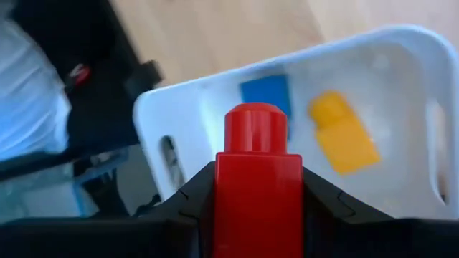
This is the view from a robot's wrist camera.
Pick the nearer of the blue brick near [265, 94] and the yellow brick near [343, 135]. the yellow brick
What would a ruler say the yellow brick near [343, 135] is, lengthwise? roughly 64 mm
